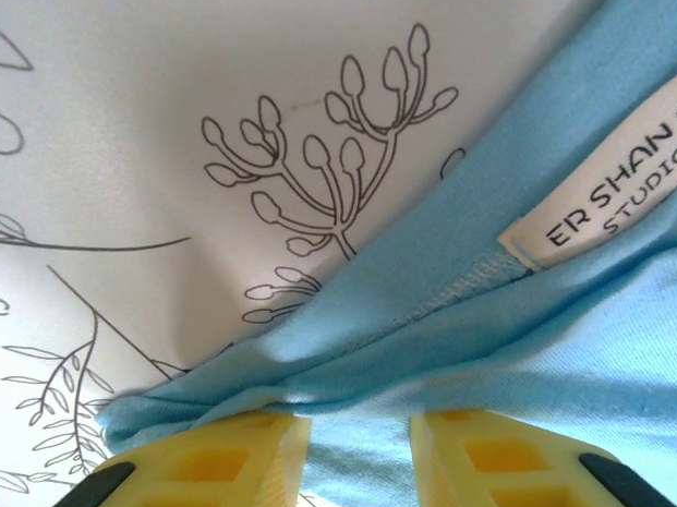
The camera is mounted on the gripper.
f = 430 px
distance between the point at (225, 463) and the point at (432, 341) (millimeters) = 41
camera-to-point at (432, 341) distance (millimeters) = 75
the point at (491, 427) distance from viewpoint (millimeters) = 72
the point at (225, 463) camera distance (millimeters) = 70
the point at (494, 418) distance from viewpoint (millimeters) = 75
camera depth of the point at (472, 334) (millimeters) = 75
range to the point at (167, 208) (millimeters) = 62
